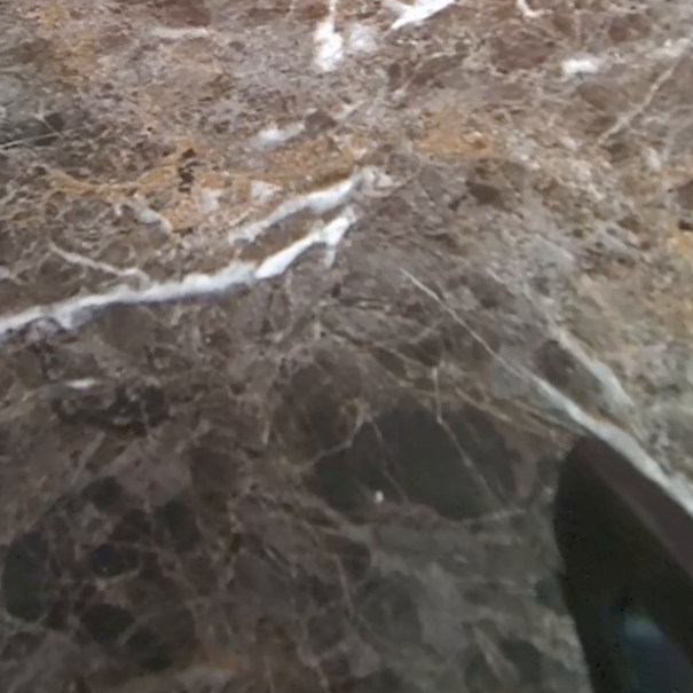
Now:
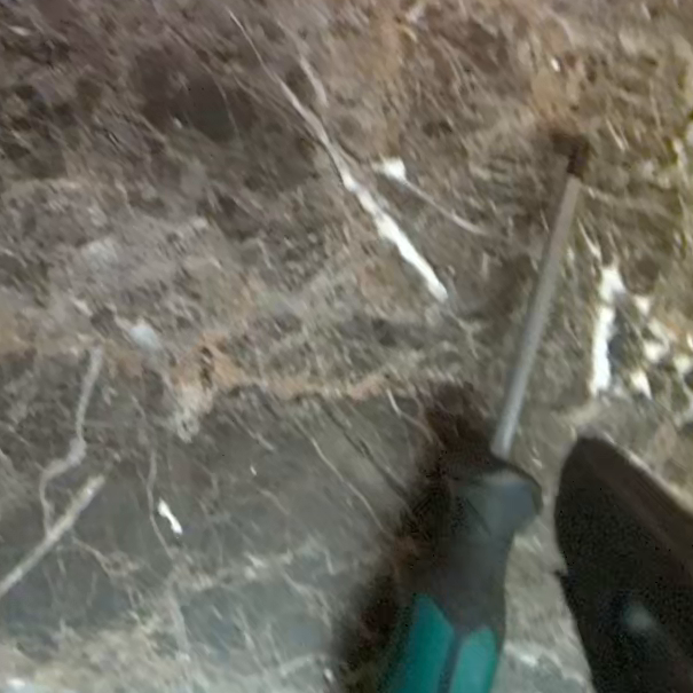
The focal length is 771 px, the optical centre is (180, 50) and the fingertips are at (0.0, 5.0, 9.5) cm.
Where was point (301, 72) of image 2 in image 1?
[562, 352]
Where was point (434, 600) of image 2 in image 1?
out of view
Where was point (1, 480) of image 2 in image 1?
out of view
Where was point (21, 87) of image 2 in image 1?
[97, 486]
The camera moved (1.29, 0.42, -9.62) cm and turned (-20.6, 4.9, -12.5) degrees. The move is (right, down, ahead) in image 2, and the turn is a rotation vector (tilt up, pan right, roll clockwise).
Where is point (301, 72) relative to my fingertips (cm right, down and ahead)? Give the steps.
Same point in image 1: (562, 352)
Lens distortion: small
With the camera's turn undone = (562, 352) rotated by (20.6, -4.9, 12.5) degrees = (419, 116)
Disparity in x = 419 - 301 = 118 px
Pixels from centre = 419 - 180 = 239 px
Depth = (focal length * move right - pixels from centre * move ahead) / disparity = (771 * 1.29 - 239 * (-9.62)) / 118 = (994.59 - (-2299.18)) / 118 = 3293.77 / 118 = 27.9 cm
Right of the camera = (x - centre x) * depth / focal length = (301 - 180) * 27.9 / 771 = 4.4 cm
Down from the camera = (y - centre y) * depth / focal length = (72 - 50) * 27.9 / 771 = 0.8 cm
From the fingertips = (right, down, depth) - fingertips = (4.4, 0.8, 27.9) - (0.0, 5.0, 9.5) = (4.4, -4.2, 18.4) cm
Between the fingers? no
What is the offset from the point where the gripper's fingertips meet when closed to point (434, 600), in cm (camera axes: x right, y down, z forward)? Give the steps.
Same point in image 1: out of view, so can't triangulate
Depth ~ 20.9 cm
Right of the camera ~ 6.9 cm
Down from the camera ~ 14.0 cm
From the fingertips = (right, down, depth) - fingertips = (6.9, 14.0, 20.9) - (0.0, 5.0, 9.5) = (6.9, 9.0, 11.4) cm
Between the fingers? no
